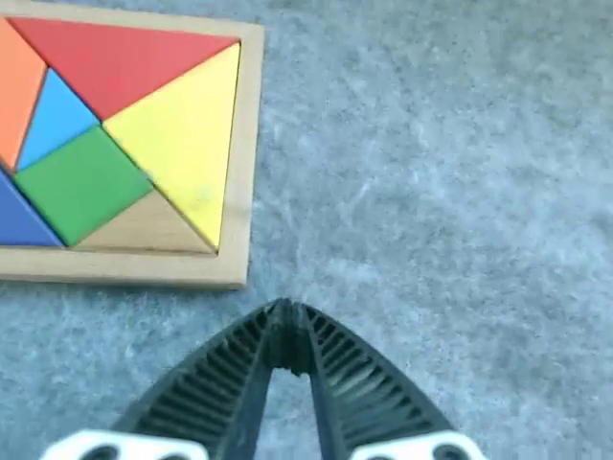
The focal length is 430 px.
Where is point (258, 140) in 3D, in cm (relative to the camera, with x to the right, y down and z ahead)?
(-2.5, -3.8, 18.0)

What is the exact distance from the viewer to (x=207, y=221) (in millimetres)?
156

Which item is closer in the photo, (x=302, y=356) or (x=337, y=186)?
(x=302, y=356)

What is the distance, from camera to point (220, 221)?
157 mm

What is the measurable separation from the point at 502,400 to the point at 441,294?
0.042 m

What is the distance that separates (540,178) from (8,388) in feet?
0.705

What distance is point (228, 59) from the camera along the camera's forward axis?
18.3 centimetres

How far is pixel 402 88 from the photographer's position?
20.0 cm

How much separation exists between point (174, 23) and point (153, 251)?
10.4 cm

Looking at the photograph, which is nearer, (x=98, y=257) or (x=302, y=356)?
(x=302, y=356)

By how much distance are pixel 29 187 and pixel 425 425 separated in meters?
0.150

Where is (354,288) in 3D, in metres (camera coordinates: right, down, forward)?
(0.014, 0.022, 0.161)

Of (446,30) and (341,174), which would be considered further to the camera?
(446,30)

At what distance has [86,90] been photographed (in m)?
0.169

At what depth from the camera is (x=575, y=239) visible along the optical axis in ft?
0.589

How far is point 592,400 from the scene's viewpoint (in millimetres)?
156

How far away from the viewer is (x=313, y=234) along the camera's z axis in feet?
0.547

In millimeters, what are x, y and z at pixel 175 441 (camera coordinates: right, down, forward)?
(-25, 37, 75)

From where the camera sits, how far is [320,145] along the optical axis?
18.2 cm

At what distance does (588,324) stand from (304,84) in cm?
15.2

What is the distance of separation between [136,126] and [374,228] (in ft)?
0.328

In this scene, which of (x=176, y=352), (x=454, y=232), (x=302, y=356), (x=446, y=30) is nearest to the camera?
(x=302, y=356)

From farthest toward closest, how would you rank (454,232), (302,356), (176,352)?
(454,232) > (176,352) > (302,356)
